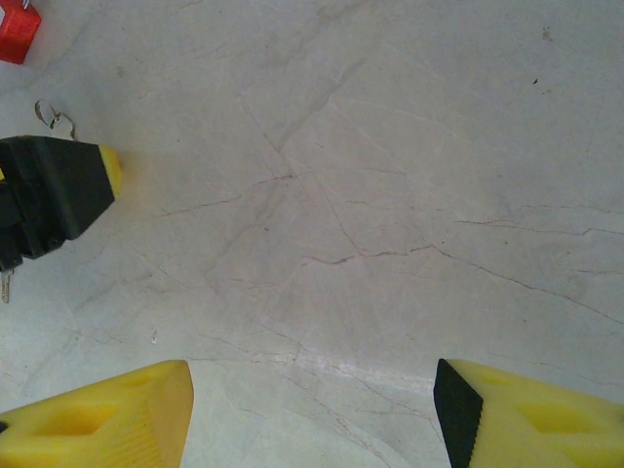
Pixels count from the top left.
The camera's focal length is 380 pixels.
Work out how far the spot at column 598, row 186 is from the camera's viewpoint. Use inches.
5.9

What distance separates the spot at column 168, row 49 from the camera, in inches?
9.4

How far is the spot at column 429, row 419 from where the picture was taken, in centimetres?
18.9

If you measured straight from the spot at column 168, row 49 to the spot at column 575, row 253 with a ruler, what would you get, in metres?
0.248

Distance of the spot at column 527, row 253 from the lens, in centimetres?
16.2

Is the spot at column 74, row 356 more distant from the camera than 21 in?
nope

